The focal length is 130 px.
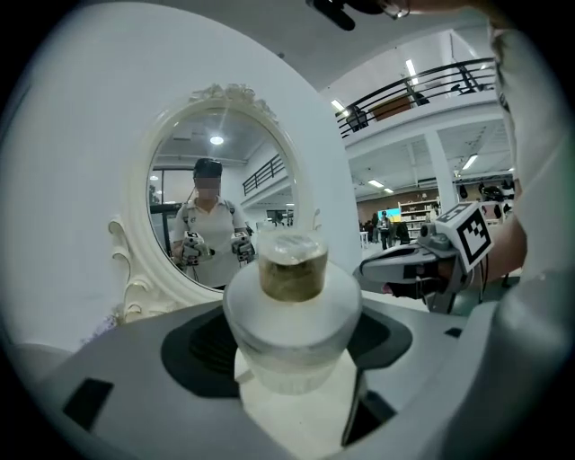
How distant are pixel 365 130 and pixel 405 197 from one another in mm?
4126

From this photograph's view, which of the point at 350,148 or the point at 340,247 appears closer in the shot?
the point at 340,247

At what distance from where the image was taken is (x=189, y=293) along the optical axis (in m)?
0.24

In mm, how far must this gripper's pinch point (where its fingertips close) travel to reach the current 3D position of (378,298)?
599

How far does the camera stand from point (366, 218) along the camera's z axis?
519.3 centimetres

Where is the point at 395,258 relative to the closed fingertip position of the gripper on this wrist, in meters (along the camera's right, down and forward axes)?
(0.148, -0.014, 0.055)

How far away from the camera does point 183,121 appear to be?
0.25m

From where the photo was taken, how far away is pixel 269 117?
38.5 centimetres

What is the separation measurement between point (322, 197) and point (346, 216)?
0.26 m

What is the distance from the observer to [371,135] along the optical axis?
1.96 meters

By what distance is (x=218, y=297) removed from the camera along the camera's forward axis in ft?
0.94

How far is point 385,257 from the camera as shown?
0.18m

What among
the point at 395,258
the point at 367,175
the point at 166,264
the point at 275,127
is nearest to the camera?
the point at 395,258

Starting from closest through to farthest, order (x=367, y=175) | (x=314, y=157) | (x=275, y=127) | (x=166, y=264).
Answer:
1. (x=166, y=264)
2. (x=275, y=127)
3. (x=314, y=157)
4. (x=367, y=175)

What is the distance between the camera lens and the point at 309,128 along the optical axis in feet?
1.91

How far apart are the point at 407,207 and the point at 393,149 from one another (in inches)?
150.57

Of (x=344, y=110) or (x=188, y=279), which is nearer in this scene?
(x=188, y=279)

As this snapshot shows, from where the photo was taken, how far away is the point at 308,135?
56.7 cm

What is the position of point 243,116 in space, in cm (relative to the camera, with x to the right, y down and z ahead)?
(-15.1, -38.6, 36.2)

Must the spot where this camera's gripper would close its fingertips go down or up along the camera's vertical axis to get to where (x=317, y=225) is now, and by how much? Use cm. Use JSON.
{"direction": "up", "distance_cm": 7.6}

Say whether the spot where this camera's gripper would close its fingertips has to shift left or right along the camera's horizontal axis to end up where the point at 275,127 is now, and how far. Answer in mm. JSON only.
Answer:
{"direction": "left", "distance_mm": 52}

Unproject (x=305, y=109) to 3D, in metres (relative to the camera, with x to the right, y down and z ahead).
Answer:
(0.092, -0.656, 0.581)

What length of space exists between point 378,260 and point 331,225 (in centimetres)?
46.5

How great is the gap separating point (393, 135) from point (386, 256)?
2.80 m

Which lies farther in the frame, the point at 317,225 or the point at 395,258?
the point at 317,225

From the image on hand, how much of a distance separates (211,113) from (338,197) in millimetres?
664

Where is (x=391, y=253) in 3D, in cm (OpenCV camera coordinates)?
(16.7, 3.7, 18.7)
